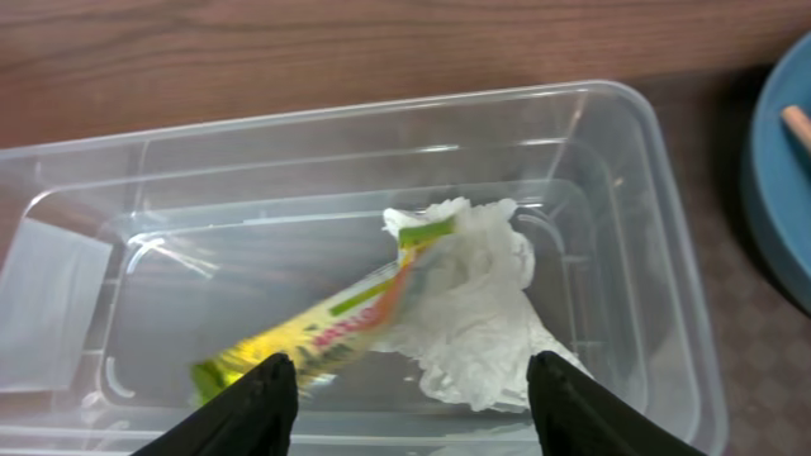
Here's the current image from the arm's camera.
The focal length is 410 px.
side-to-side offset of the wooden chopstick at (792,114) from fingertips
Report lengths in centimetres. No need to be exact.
20 right
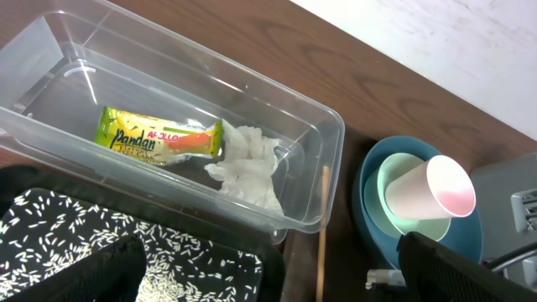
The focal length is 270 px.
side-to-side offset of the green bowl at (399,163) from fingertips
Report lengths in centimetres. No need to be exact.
18 right
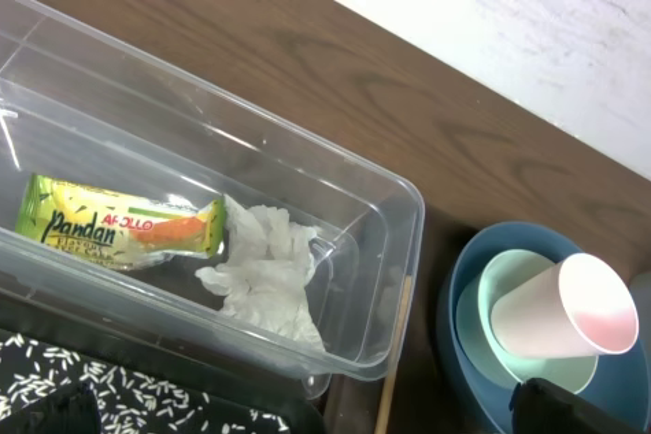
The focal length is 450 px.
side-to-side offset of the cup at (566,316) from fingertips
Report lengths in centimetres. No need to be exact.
18 right
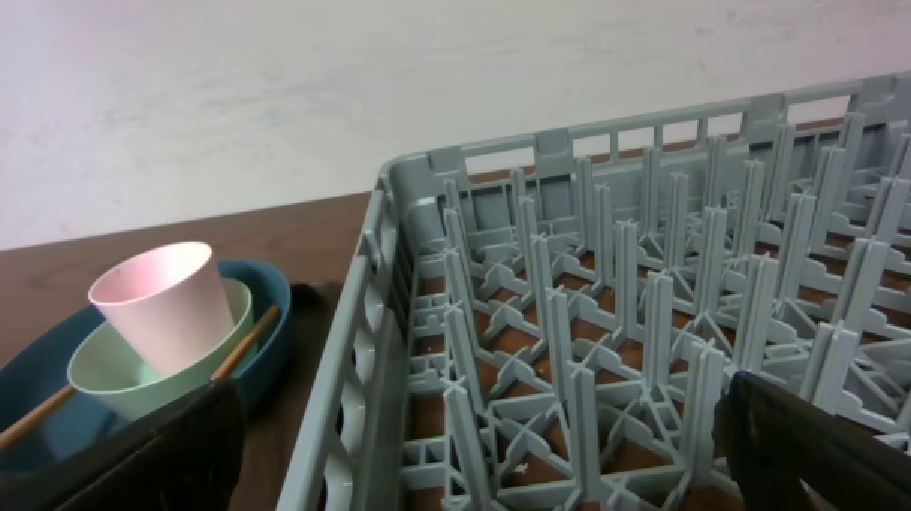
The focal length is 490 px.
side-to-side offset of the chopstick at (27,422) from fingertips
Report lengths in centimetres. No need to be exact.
26 left
